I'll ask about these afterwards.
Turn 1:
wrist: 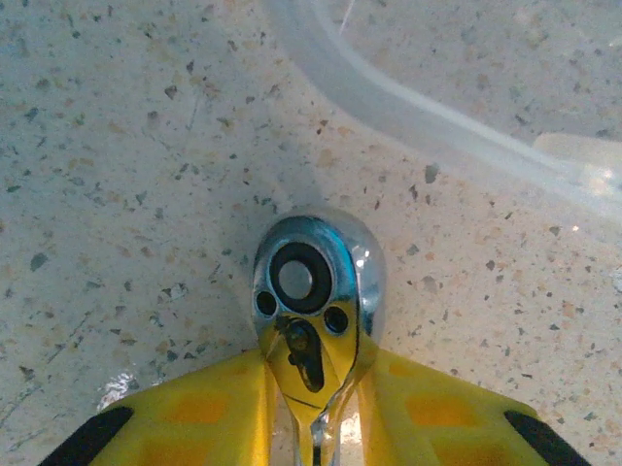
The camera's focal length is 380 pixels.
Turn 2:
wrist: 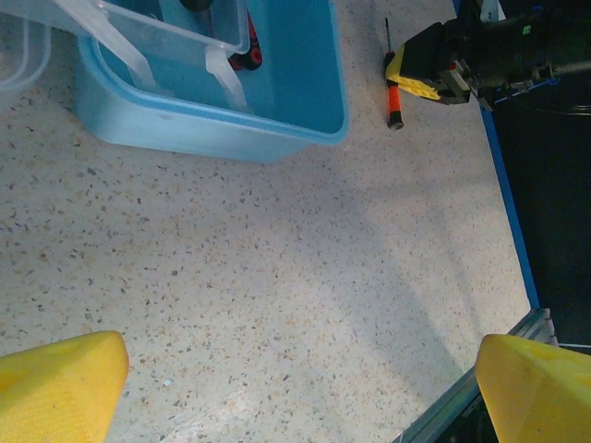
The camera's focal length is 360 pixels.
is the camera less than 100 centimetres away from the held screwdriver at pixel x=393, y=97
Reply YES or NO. YES
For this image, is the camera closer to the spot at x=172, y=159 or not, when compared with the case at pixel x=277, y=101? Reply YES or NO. YES
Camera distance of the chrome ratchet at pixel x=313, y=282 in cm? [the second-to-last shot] 7.2 centimetres
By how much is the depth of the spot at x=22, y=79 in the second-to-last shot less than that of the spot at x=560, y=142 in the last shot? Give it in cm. 47.6 centimetres
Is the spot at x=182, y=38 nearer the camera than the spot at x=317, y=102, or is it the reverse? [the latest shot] the spot at x=182, y=38
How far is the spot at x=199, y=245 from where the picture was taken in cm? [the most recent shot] 23.2 centimetres
